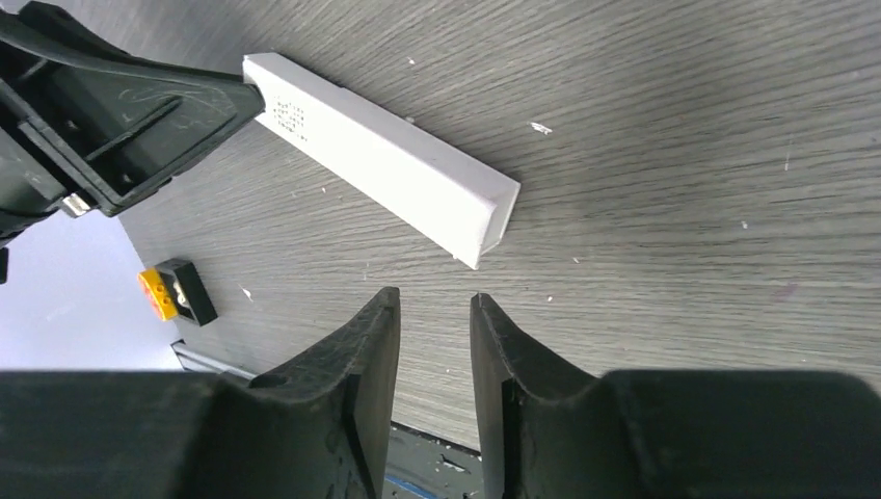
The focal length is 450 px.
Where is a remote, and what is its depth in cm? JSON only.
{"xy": [385, 156], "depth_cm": 17.7}
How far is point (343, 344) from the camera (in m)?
0.096
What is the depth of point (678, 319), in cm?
15.3
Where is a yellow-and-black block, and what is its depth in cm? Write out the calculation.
Pixel: (171, 292)
Opposite edges: (161, 263), (190, 320)
Span in pixels = √((190 - 161)² + (320 - 263)²) = 64 px
Physical span ≈ 7.1 cm
Depth = focal length · physical span / span in pixels = 450 · 7.1 / 64 = 49.9 cm
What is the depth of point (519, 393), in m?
0.065
